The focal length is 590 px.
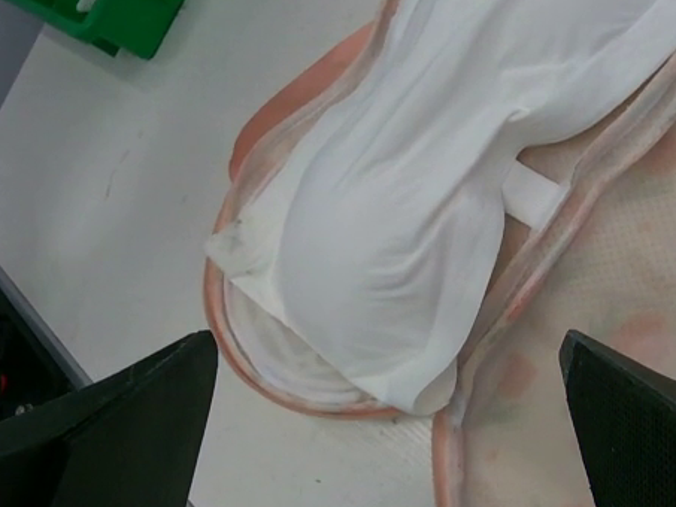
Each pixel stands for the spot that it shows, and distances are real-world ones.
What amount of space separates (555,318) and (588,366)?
128 mm

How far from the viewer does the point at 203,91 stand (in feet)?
1.459

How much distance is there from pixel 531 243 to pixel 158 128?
0.326 meters

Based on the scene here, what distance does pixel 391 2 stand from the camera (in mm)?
333

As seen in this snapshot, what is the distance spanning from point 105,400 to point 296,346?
20.1cm

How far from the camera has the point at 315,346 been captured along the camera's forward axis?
0.923ft

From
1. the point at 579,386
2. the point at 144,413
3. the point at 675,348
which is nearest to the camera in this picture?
the point at 144,413

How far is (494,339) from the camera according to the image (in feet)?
0.811

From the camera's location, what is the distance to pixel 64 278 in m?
0.489

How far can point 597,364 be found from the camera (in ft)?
0.389

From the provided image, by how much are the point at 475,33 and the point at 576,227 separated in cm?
9.4

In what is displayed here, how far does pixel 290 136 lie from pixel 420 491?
0.670ft

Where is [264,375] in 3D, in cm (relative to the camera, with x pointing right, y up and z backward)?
(-3.6, -6.0, -29.5)

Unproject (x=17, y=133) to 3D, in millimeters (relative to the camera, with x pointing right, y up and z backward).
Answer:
(-318, 119, -609)

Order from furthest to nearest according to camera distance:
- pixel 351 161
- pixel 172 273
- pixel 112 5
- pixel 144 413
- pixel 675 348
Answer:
pixel 112 5 > pixel 172 273 > pixel 351 161 > pixel 675 348 > pixel 144 413

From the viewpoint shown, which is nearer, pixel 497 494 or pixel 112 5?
pixel 497 494

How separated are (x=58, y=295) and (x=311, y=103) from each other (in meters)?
0.279

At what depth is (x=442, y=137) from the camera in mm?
250

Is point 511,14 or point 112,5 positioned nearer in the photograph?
point 511,14

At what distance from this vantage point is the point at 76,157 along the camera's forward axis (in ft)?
1.734

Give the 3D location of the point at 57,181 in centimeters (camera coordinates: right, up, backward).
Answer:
(-24.6, 6.4, -53.8)

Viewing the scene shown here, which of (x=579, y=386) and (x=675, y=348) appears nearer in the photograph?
(x=579, y=386)

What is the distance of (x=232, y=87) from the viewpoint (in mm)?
427
